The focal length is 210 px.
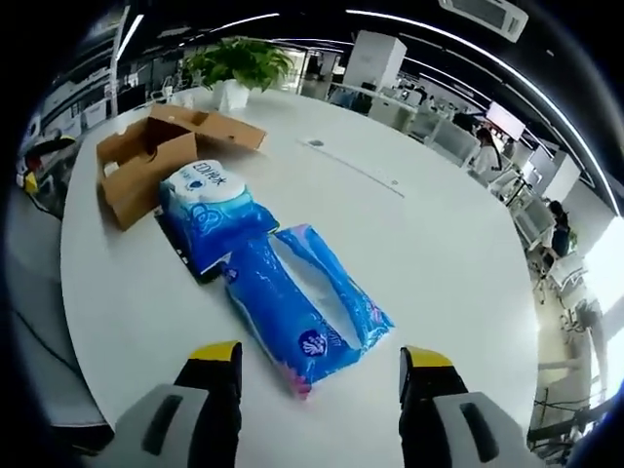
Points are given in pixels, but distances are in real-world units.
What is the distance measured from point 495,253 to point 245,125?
22.82 inches

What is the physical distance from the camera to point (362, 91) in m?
2.735

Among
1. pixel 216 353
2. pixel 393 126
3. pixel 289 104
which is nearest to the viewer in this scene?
pixel 216 353

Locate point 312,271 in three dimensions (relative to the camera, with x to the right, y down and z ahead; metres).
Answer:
(-0.007, 0.015, 0.151)

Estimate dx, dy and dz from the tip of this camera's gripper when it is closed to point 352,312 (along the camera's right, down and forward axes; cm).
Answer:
(1.0, -1.3, 1.1)

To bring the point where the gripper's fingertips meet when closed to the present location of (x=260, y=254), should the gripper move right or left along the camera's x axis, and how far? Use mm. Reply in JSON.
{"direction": "left", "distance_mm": 58}

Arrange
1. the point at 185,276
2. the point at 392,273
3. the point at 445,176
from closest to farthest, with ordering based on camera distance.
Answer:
the point at 185,276
the point at 392,273
the point at 445,176

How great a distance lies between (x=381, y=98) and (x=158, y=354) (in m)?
3.408

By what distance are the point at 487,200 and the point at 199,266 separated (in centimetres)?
86.4

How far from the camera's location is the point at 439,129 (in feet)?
4.861

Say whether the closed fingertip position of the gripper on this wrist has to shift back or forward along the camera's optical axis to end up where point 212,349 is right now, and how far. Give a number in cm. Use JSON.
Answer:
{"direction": "back", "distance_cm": 4.1}

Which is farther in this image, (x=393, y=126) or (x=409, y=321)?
(x=393, y=126)

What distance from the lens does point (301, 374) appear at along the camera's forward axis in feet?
0.378

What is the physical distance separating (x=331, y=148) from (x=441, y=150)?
180.1 centimetres

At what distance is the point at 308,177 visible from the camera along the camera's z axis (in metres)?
0.343

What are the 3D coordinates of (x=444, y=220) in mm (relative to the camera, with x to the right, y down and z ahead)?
(249, -63, 364)

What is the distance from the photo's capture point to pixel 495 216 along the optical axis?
499 millimetres

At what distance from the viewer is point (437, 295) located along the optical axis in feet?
0.785

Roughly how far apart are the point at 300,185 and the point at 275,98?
0.807 metres

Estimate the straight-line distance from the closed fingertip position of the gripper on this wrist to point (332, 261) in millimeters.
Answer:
60

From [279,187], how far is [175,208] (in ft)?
0.559

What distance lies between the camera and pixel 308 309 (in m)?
0.134

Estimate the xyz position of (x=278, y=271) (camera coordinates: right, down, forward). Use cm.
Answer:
(-3.1, 1.4, 14.6)

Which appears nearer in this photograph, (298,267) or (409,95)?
(298,267)

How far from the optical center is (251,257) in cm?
15.0

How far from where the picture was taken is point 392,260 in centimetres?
26.1

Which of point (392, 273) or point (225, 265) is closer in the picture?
point (225, 265)
